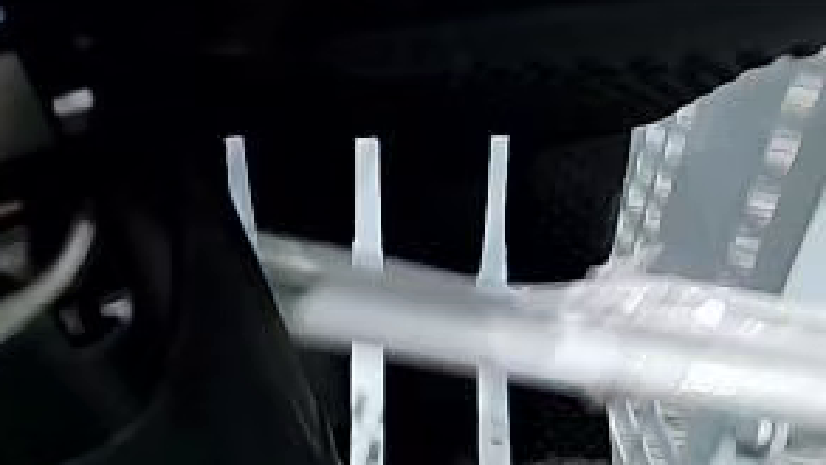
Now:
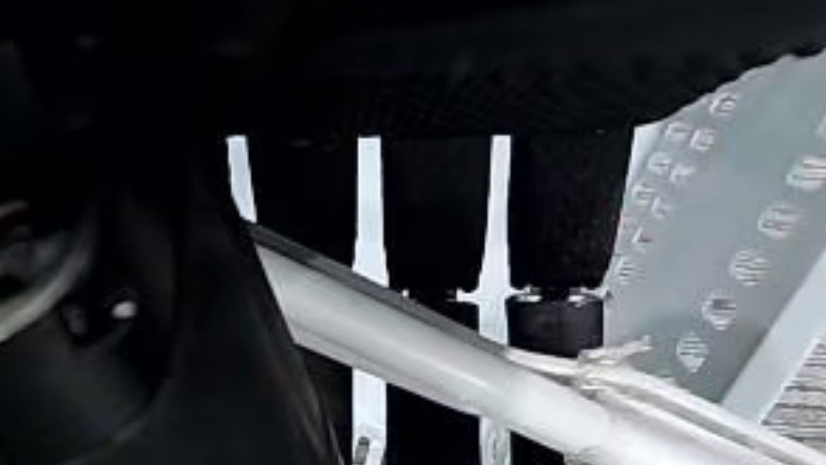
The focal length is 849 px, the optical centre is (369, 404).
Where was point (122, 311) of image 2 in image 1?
on the gripper
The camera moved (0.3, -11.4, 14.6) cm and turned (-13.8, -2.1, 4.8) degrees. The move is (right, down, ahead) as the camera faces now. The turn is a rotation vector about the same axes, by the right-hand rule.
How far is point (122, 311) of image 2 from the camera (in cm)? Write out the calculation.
Same point in image 1: it moves with the camera, so can't triangulate
Estimated depth ≈ 5.3 cm
